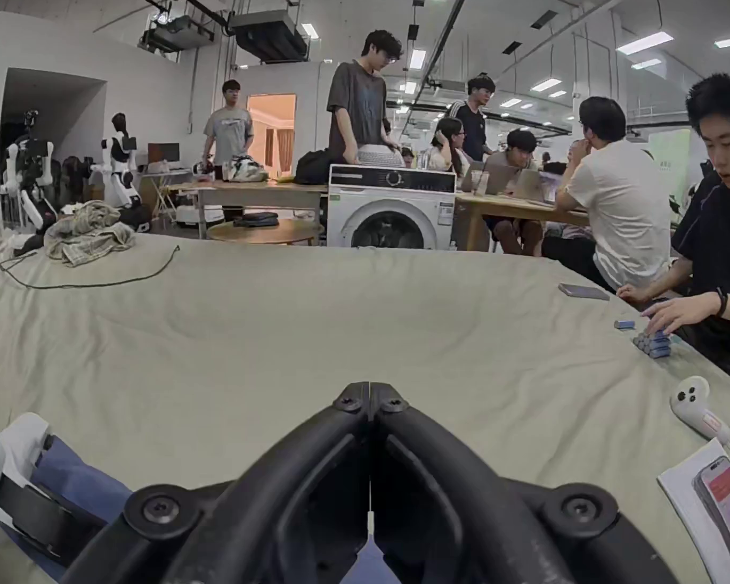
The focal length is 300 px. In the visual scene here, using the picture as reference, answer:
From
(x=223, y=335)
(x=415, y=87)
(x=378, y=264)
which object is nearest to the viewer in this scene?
(x=223, y=335)

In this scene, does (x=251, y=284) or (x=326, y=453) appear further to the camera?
(x=251, y=284)

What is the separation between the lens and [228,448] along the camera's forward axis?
263 millimetres

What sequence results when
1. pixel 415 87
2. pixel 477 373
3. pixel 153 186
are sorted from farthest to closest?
pixel 415 87, pixel 153 186, pixel 477 373

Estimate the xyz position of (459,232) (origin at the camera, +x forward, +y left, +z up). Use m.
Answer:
(1.422, -0.467, 0.286)

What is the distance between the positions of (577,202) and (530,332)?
0.97 metres

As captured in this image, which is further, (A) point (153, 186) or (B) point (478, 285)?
(A) point (153, 186)

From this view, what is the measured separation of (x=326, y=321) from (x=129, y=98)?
5.71 m

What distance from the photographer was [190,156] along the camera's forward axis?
5.01m

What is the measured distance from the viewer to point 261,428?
0.968ft

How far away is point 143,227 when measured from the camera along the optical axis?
304.8 centimetres

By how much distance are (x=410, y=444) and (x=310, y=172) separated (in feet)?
5.24

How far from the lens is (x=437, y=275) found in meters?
0.79

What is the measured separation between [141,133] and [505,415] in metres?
5.98

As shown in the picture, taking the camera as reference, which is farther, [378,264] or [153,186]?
[153,186]

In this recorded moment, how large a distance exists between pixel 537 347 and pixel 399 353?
23.9 cm

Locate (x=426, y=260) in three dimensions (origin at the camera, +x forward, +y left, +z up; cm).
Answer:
(90.3, -18.5, 9.3)

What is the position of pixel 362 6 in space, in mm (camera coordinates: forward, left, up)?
(4871, 93, 6567)

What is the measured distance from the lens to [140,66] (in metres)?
3.25

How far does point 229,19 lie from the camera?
342.8cm

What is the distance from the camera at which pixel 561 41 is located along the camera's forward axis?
4.13m

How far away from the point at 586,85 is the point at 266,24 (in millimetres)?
6311

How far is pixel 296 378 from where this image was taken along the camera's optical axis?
37.9 centimetres
